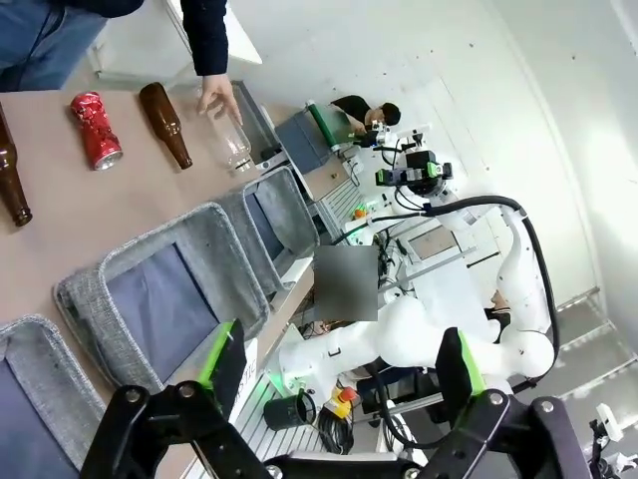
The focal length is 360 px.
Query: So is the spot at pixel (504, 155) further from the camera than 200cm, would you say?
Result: Yes
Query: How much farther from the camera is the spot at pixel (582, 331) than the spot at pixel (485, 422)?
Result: Approx. 276cm
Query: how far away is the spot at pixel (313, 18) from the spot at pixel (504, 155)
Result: Approx. 219cm
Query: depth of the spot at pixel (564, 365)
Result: Approx. 266cm
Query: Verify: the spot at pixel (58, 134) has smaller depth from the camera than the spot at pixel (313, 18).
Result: Yes
